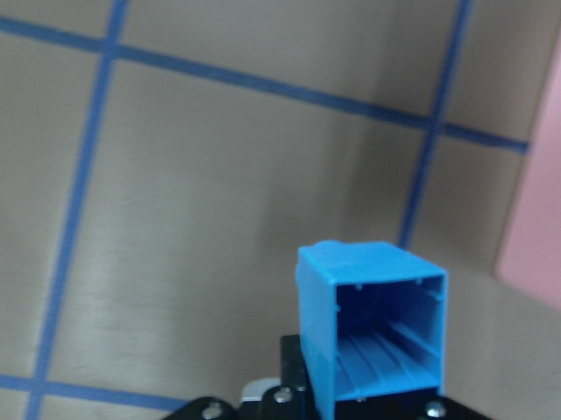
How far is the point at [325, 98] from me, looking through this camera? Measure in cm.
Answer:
~30.2cm
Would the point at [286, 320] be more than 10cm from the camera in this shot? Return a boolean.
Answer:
True
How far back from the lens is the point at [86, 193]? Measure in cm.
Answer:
~28.9cm
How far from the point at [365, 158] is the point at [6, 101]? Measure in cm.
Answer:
~25.8cm
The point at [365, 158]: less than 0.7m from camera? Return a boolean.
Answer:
True
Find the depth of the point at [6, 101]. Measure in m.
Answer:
~0.279m
